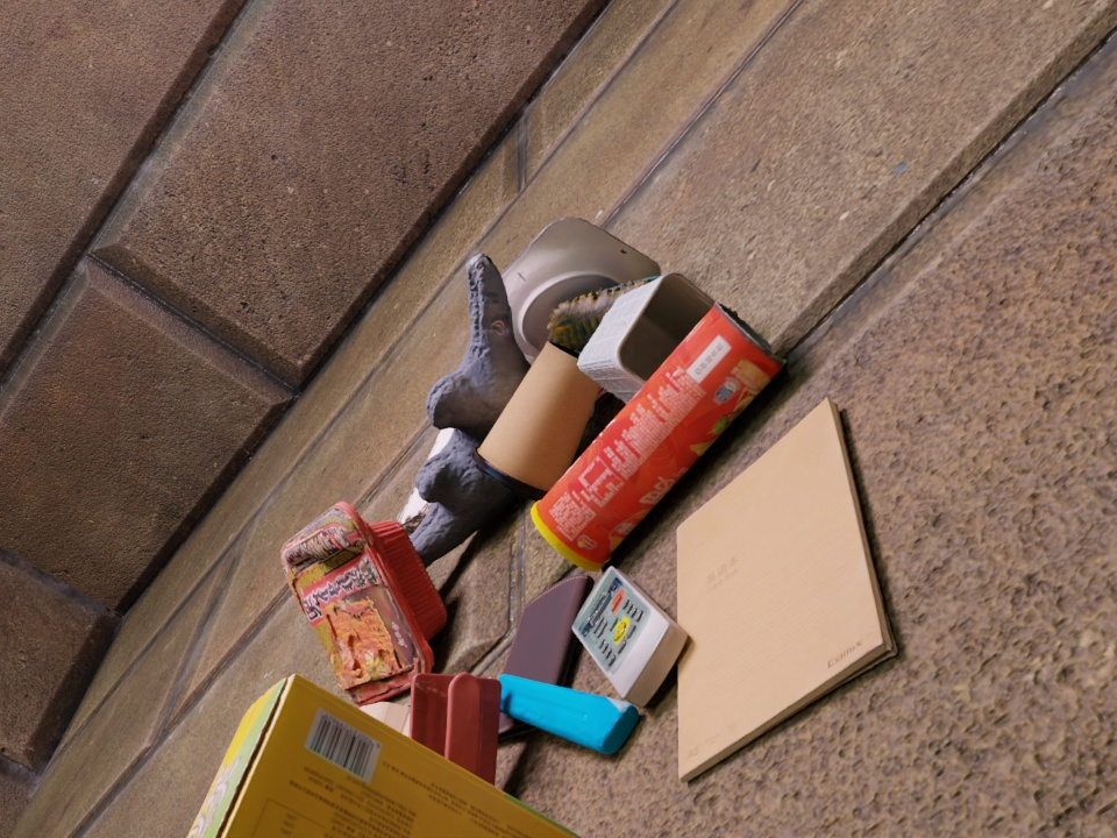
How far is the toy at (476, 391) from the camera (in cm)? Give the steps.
Opposite edges: (480, 254), (456, 547)
True span across the view ≈ 28.9 cm
Apparent span = √((480 - 456)² + (547 - 254)²) = 294 px
Focal length ≈ 1070 px
Depth = focal length · true span / apparent span = 1070 · 28.9 / 294 = 105.2 cm
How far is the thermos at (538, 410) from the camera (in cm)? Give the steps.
Opposite edges: (575, 357), (498, 477)
True span across the view ≈ 12.8 cm
Apparent span = √((575 - 498)² + (477 - 357)²) = 143 px
Depth = focal length · true span / apparent span = 1070 · 12.8 / 143 = 95.8 cm
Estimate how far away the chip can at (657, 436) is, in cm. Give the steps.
Opposite edges: (752, 331), (557, 550)
True span across the view ≈ 21.9 cm
Apparent span = √((752 - 557)² + (550 - 331)²) = 293 px
Depth = focal length · true span / apparent span = 1070 · 21.9 / 293 = 80.0 cm
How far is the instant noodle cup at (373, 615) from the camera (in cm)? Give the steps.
Opposite edges: (320, 514), (408, 689)
True span across the view ≈ 19.1 cm
Apparent span = √((408 - 320)² + (689 - 514)²) = 196 px
Depth = focal length · true span / apparent span = 1070 · 19.1 / 196 = 104.3 cm
